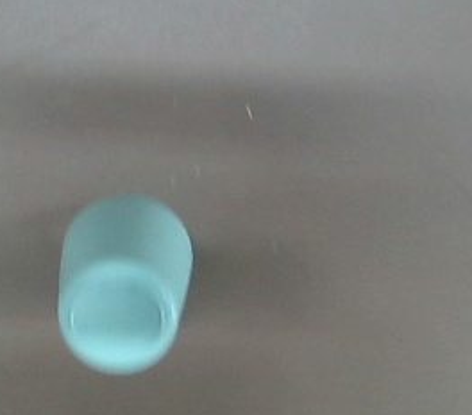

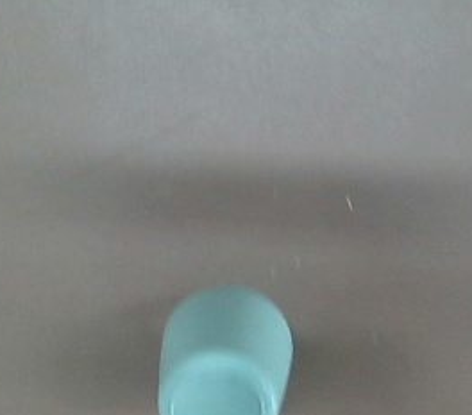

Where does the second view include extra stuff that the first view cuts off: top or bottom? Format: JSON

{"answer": "top"}

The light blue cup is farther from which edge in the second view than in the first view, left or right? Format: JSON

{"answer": "left"}

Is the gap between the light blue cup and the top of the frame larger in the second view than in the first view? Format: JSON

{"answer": "yes"}

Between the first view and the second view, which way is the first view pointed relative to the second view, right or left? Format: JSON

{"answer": "right"}

